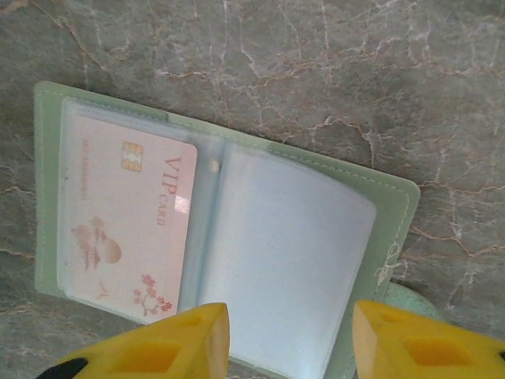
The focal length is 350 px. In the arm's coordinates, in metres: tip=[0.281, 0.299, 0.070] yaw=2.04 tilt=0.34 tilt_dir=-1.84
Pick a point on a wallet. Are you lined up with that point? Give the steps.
Wallet: pixel (170, 212)
Spot straight below the gripper: (320, 245)
Gap right in the picture ≈ -0.064 m
Gap up in the picture ≈ 0.011 m
Picture right, in the arm's axes = (cos(yaw), sin(yaw)) = (cos(2.04), sin(2.04)) = (-0.452, 0.892)
Picture up, in the arm's axes = (-sin(yaw), cos(yaw)) = (-0.892, -0.452)
Move = gap right × picture right + gap up × picture up = -0.064 × (-0.452, 0.892) + 0.011 × (-0.892, -0.452) = (0.019, -0.062) m
Target = tip + move = (0.281, 0.299) + (0.019, -0.062) = (0.300, 0.237) m
Length of the move = √(0.019² + (-0.062)²) = 0.065 m
Lined up (within 0.02 m)? 0.065 ≥ 0.02, so no
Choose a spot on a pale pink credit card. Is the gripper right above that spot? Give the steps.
Pale pink credit card: pixel (125, 201)
Spot straight below the gripper: (320, 245)
Gap right in the picture ≈ -0.084 m
Gap up in the picture ≈ 0.016 m
Picture right, in the arm's axes = (cos(yaw), sin(yaw)) = (cos(2.04), sin(2.04)) = (-0.452, 0.892)
Picture up, in the arm's axes = (-sin(yaw), cos(yaw)) = (-0.892, -0.452)
Move = gap right × picture right + gap up × picture up = -0.084 × (-0.452, 0.892) + 0.016 × (-0.892, -0.452) = (0.024, -0.082) m
Target = tip + move = (0.281, 0.299) + (0.024, -0.082) = (0.305, 0.217) m
Length of the move = √(0.024² + (-0.082)²) = 0.085 m
Lined up (within 0.02 m)? 0.085 ≥ 0.02, so no
